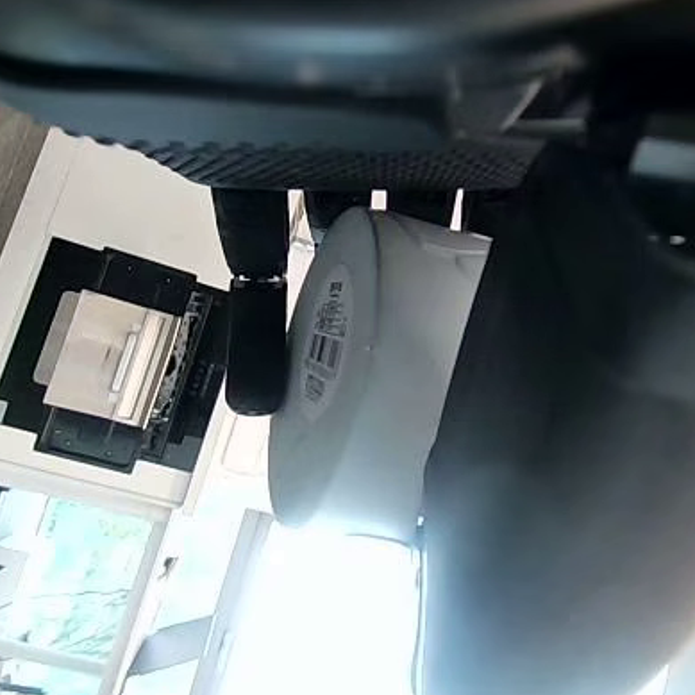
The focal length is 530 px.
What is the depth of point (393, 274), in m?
0.099
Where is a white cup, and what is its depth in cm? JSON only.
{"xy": [379, 361], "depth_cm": 9.7}
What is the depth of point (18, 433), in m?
1.520
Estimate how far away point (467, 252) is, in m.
0.106
